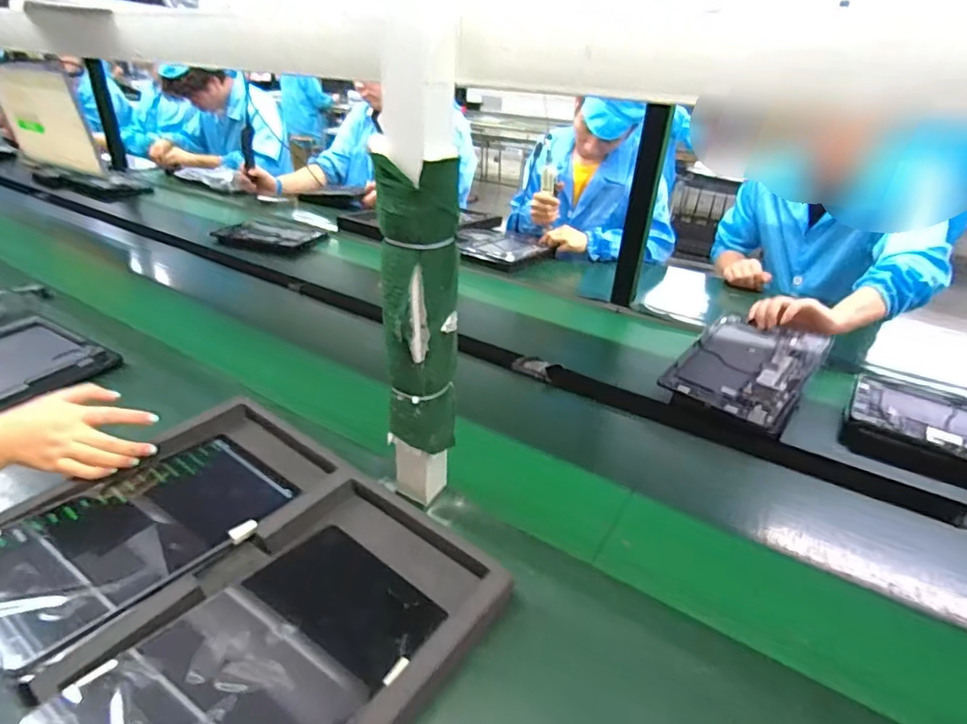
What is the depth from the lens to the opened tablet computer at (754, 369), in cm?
81.6
